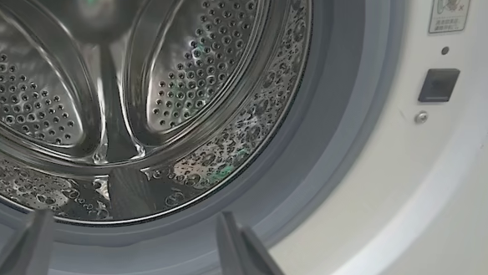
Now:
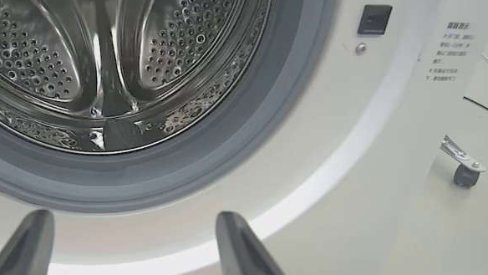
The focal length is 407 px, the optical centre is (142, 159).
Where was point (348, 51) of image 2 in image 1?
[406, 119]
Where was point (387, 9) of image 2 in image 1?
[453, 73]
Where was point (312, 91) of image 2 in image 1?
[362, 165]
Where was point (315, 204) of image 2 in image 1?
out of view
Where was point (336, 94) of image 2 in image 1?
[389, 167]
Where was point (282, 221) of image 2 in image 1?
out of view
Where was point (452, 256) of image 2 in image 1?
out of view
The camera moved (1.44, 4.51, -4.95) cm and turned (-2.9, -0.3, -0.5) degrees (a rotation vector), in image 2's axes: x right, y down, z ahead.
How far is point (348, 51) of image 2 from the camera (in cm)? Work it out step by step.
In image 1: (406, 119)
Lens distortion: small
Without the rotation = (406, 119) rotated by (2.9, 0.3, 0.5) degrees = (411, 100)
Shift in x = 411 − 348 = 63 px
Pixels from centre = 411 − 142 = 269 px
Depth = (focal length × move right − pixels from centre × move ahead) ÷ shift = (407 × 1.44 − 269 × (-4.95)) ÷ 63 = (586.08 − (-1331.55)) ÷ 63 = 1917.63 ÷ 63 = 30.4 cm
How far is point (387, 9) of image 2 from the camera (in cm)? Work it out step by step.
In image 1: (453, 73)
Lens distortion: too large to triangulate
Estimated depth ≈ 28.6 cm
